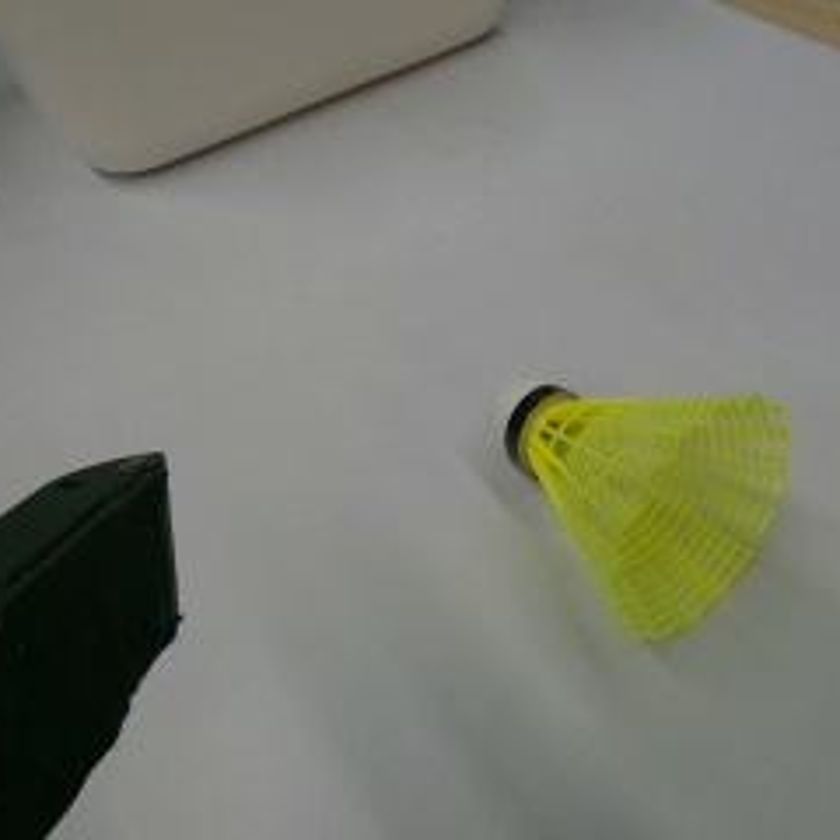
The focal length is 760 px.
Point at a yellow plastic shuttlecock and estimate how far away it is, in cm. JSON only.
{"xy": [610, 470], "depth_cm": 17.6}
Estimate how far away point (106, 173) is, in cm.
36.0
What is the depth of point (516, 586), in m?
0.205
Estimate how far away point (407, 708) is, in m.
0.187
